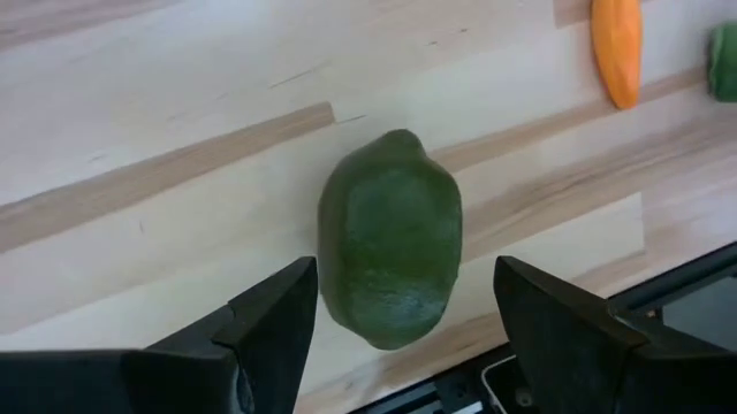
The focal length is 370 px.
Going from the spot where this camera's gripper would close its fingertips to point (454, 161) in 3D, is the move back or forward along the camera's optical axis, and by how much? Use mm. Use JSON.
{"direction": "forward", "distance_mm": 49}

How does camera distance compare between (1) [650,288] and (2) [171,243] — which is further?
(1) [650,288]

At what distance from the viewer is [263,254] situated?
0.15m

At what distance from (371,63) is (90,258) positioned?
0.13 m

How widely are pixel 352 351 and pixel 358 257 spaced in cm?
8.2

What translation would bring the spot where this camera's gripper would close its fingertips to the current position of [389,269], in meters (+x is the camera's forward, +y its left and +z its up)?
(0.000, 0.005, 0.002)

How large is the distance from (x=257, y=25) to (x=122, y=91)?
1.98 inches

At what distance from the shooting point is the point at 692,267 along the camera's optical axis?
8.25 inches

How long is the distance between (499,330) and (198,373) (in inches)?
6.72

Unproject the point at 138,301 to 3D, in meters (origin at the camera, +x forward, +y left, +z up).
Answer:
(0.144, 0.091, -0.035)

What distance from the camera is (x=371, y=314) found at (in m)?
0.11

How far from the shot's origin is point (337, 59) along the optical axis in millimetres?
137

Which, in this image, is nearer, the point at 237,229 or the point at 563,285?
the point at 563,285

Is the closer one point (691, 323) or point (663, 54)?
point (663, 54)

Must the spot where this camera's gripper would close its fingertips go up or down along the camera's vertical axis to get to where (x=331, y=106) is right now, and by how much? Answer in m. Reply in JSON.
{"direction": "up", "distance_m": 0.059}

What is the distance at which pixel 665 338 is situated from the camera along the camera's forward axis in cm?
6.1

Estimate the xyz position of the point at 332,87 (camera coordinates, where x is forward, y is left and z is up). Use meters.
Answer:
(0.139, 0.015, 0.046)

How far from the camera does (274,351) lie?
0.07 metres

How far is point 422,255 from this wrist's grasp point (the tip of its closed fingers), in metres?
0.008

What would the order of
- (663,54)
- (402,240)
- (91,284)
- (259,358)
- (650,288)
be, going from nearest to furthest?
(259,358) < (402,240) < (91,284) < (663,54) < (650,288)

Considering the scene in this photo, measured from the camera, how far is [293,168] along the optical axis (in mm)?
144

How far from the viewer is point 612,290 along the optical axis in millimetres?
201

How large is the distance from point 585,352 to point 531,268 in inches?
1.18

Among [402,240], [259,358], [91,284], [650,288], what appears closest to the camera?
[259,358]

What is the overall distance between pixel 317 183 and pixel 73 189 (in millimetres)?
85

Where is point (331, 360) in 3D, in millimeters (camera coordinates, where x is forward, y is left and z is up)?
(171, 19, -69)

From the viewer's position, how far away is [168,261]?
14.2 cm
